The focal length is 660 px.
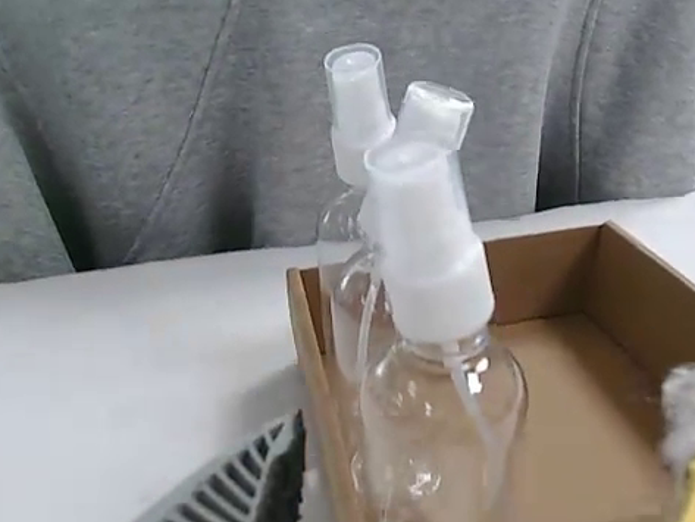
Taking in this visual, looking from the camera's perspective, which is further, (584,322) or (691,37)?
(691,37)

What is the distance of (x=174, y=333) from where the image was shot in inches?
13.42

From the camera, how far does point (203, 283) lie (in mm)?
383

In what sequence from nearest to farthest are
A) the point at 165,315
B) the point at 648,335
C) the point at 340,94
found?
the point at 340,94, the point at 648,335, the point at 165,315

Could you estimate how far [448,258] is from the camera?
0.486 ft

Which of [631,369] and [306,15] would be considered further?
[306,15]

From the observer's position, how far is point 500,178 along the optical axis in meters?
0.427

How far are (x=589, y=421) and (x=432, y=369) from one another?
13.5cm

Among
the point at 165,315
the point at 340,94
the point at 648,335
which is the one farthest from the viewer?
the point at 165,315

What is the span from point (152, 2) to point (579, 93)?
26.9 centimetres

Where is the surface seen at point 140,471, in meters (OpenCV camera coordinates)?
(-0.081, 0.083, 0.259)

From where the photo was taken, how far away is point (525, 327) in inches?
12.81

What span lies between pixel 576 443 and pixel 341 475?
0.374 feet

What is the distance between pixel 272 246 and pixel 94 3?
0.545 ft

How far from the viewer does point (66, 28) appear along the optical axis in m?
0.372

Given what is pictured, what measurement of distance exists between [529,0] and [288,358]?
24.3 cm

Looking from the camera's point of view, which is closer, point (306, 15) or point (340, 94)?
point (340, 94)

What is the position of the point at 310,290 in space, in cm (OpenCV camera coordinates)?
(-1.6, 1.3, 29.1)

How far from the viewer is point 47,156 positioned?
419 mm

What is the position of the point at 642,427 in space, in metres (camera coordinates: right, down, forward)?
(0.119, 0.067, 0.263)

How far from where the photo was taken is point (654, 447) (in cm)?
25.4

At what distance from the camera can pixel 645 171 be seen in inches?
17.63

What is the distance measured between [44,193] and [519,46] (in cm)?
30.6
